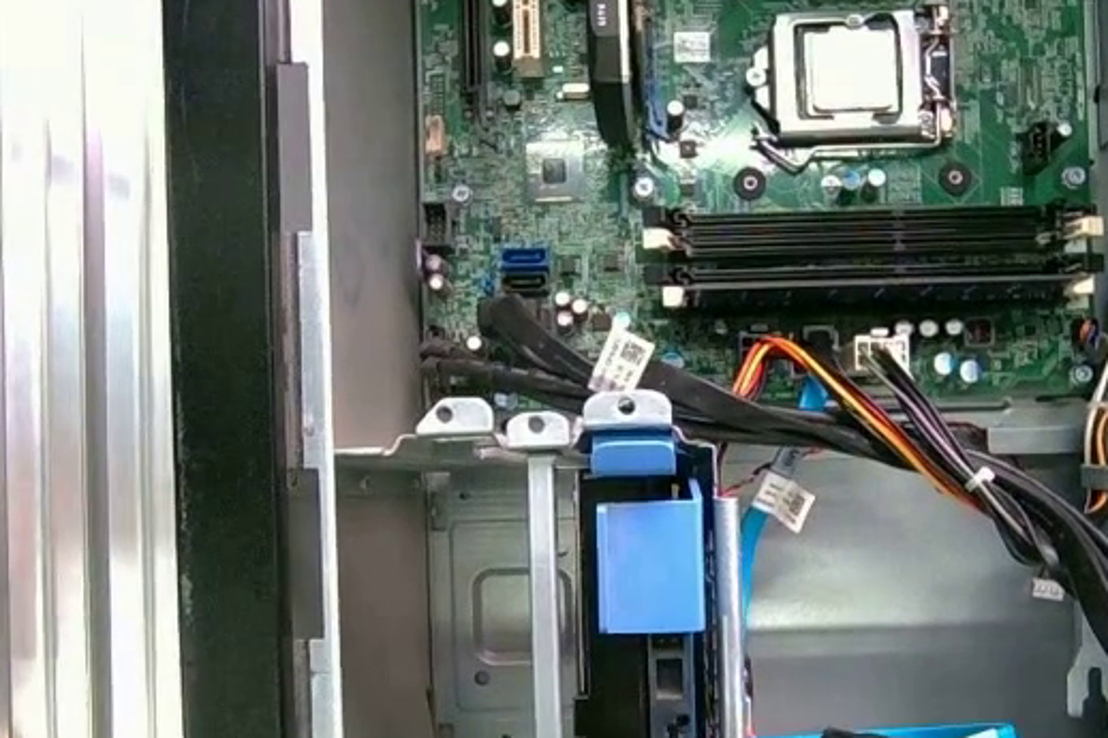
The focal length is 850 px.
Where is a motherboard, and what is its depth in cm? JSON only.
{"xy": [698, 157], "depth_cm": 30.7}
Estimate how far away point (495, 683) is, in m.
0.322
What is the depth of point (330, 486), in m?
0.160
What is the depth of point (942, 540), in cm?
32.6
